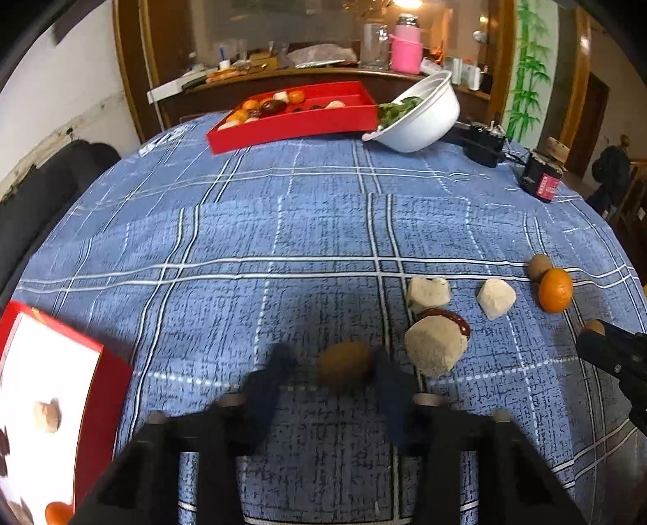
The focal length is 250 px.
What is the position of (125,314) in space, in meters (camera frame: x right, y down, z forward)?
(-0.142, 0.033, 0.137)

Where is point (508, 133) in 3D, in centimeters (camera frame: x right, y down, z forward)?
(59.9, -44.5, 58.6)

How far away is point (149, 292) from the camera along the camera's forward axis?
151mm

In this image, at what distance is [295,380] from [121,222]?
260mm

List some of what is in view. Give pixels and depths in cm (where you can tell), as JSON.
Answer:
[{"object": "red tray", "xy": [104, 391]}, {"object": "tablecloth", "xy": [281, 226], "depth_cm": 18.9}, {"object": "dark red date", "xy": [456, 319], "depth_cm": 11.6}, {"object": "brown round fruit", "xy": [345, 366], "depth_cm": 10.1}]

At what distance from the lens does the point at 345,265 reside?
16.2 cm

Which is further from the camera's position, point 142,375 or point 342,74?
point 342,74

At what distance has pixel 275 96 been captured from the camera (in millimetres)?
419

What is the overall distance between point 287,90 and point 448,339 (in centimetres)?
52.5

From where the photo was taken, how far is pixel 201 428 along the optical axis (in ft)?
0.19

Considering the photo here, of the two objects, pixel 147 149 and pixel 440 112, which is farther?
pixel 147 149

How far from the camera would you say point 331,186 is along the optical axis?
0.23 m

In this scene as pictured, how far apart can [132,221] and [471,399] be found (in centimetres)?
32.8

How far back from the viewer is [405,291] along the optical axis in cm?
14.7

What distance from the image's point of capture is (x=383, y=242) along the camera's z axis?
0.578 ft

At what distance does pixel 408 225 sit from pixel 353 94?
402 mm

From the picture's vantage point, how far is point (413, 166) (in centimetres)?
26.5

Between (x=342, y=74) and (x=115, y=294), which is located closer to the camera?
(x=115, y=294)
